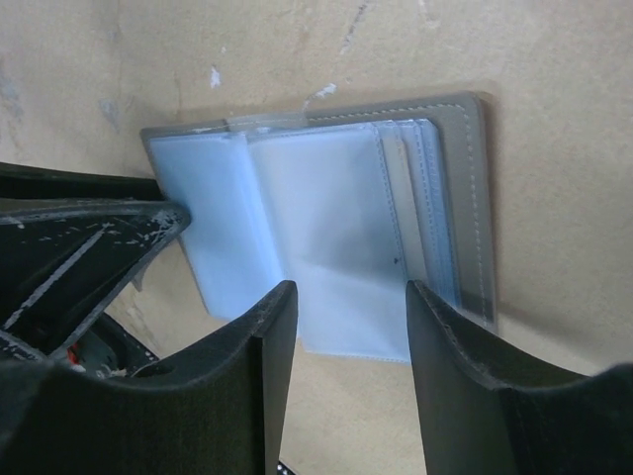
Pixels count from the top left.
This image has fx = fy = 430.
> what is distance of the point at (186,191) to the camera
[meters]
0.205 meters
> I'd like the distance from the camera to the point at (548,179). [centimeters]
11.5 centimeters
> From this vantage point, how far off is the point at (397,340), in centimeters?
17.3 centimeters
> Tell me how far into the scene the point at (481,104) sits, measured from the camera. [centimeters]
11.8 centimeters
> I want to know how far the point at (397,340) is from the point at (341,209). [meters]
0.059 meters
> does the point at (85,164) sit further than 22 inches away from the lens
No
